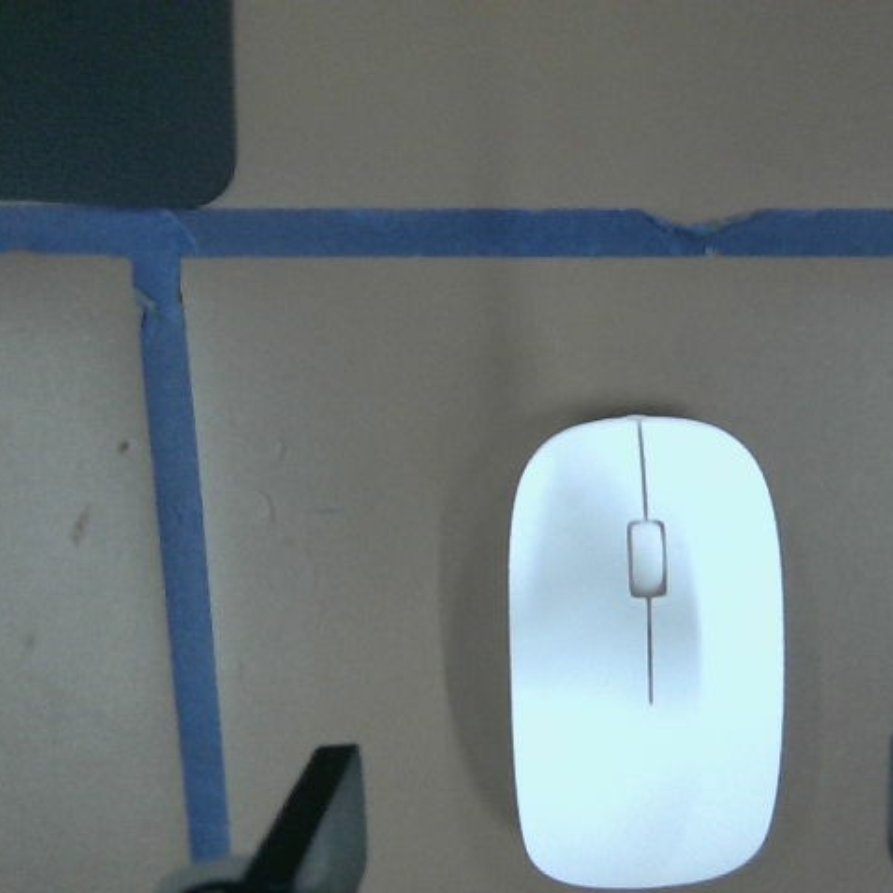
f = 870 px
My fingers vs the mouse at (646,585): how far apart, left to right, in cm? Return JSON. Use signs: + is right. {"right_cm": 0.7}
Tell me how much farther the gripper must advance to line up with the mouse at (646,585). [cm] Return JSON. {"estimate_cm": 2.0}
